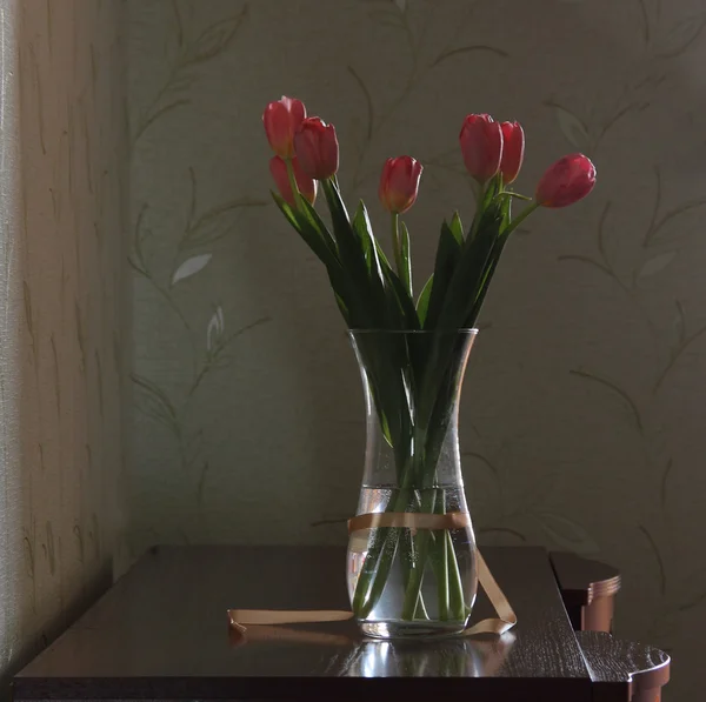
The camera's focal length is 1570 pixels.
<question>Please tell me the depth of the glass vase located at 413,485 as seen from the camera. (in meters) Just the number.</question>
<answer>1.34</answer>
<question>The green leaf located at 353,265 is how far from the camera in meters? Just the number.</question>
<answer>1.36</answer>
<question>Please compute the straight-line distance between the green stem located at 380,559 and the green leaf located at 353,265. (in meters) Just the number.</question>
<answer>0.25</answer>
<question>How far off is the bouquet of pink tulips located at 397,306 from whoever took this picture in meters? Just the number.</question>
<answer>1.36</answer>
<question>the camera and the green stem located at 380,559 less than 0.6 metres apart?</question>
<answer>no</answer>
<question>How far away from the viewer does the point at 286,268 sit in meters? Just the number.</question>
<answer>1.95</answer>
